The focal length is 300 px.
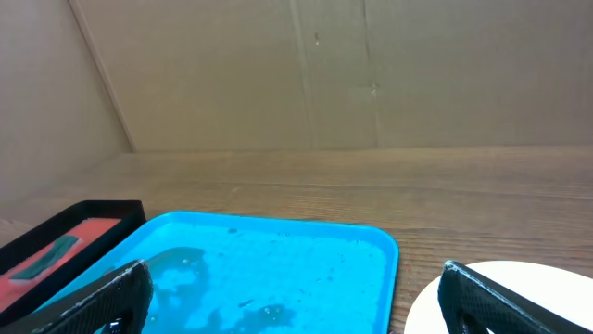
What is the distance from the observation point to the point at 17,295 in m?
0.401

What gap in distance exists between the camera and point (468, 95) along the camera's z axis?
52.1 centimetres

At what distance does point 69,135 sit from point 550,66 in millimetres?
1169

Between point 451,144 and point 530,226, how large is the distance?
251 mm

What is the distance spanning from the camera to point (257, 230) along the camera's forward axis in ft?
1.469

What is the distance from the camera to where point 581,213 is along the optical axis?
13.61 inches

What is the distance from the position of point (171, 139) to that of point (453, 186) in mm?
770

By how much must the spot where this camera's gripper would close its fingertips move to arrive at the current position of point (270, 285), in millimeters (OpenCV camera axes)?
(-27, 101, 246)

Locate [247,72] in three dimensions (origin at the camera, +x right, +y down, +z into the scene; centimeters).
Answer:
(-10.6, -21.5, 69.4)

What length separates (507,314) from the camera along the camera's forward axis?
66mm

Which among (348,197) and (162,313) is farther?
(348,197)

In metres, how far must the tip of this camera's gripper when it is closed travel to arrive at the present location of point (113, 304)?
0.050

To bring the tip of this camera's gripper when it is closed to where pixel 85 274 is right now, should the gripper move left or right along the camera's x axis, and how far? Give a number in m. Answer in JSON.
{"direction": "left", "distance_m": 0.289}

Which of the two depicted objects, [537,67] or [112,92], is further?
[112,92]

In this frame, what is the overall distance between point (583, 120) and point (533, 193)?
187 millimetres

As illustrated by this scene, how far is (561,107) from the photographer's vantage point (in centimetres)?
47.1

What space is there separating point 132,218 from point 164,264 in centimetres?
12.9

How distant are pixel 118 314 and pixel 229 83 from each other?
0.701 meters

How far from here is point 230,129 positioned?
2.593ft

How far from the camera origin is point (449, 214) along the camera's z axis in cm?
39.3

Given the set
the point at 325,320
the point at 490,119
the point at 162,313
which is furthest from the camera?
the point at 490,119

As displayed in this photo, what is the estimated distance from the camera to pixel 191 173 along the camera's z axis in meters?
0.724

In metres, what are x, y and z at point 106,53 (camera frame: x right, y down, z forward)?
(-0.553, -0.331, 0.878)

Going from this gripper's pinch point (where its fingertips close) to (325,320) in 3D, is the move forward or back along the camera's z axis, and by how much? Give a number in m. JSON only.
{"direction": "forward", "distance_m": 0.190}

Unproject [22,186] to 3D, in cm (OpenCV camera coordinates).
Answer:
(-73.9, 5.7, 81.1)

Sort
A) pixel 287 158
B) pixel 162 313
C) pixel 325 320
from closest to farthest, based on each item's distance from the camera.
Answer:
pixel 325 320 → pixel 162 313 → pixel 287 158

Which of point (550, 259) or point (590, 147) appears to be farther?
point (590, 147)
